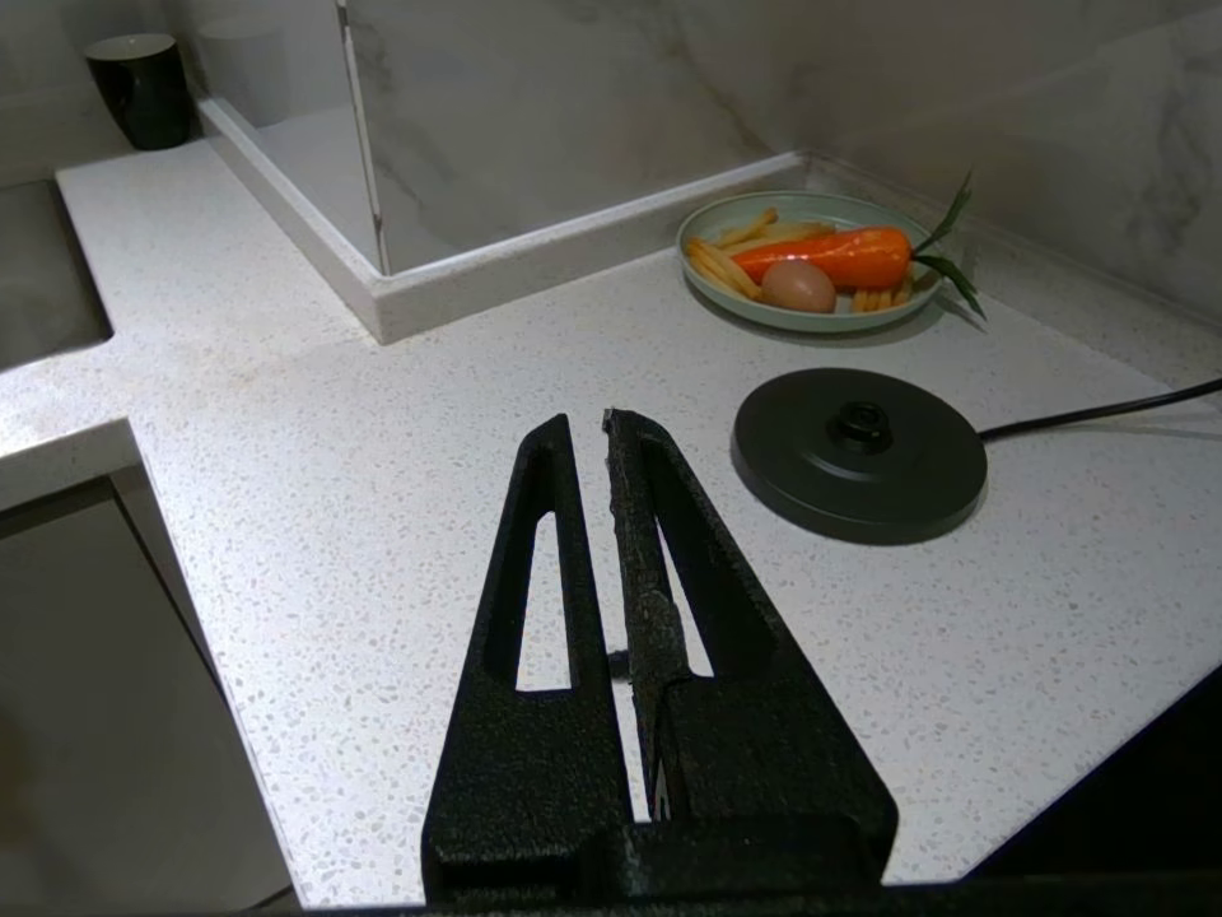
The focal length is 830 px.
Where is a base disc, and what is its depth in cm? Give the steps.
Position in the image: (856, 454)
Opposite edges: (731, 434), (986, 479)
Apparent size = √((986 − 731)² + (479 − 434)²) = 259 px
Real size ≈ 13.6 cm
Depth = focal length × real size ÷ apparent size = 830 × 13.6 ÷ 259 = 43.6 cm
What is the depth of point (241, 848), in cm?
87.6
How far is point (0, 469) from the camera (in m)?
0.512
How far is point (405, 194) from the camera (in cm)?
54.0
